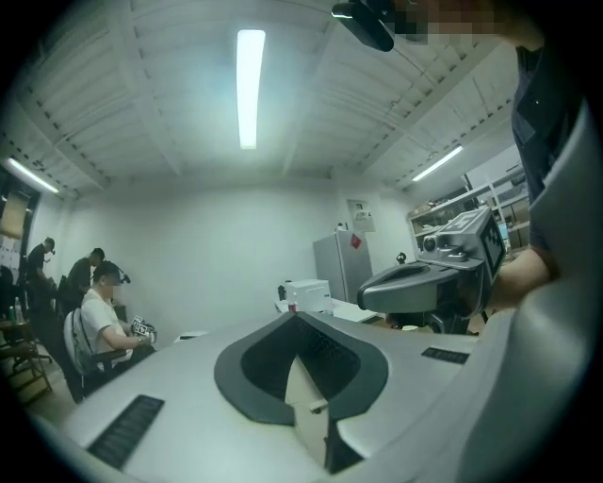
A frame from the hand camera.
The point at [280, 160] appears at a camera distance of 2259 mm.
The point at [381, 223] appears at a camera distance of 2454 mm.
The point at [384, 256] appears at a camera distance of 2304 mm.
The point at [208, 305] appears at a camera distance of 1559 mm.
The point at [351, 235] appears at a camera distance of 1671 mm.
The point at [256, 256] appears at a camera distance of 1881 mm.
